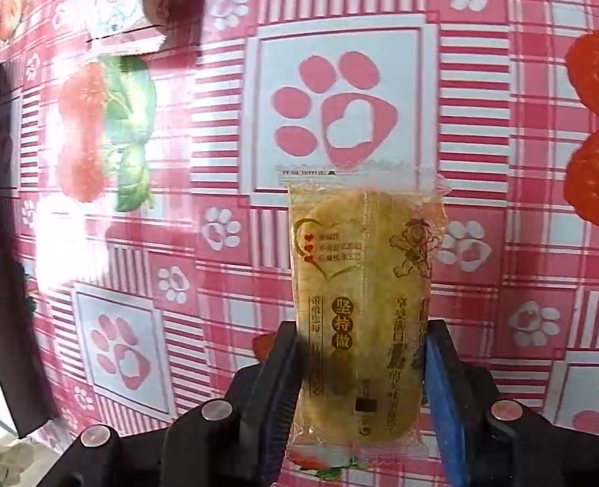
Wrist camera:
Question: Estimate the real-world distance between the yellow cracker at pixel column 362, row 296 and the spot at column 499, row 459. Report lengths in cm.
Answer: 4.8 cm

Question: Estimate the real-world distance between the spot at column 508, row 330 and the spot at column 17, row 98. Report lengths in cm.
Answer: 27.3 cm

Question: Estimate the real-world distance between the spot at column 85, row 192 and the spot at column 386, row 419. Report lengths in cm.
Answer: 16.1 cm

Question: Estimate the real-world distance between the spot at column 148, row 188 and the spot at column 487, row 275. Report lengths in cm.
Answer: 13.3 cm

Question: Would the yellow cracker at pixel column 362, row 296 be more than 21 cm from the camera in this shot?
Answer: no

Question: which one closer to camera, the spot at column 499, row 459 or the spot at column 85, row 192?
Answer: the spot at column 499, row 459

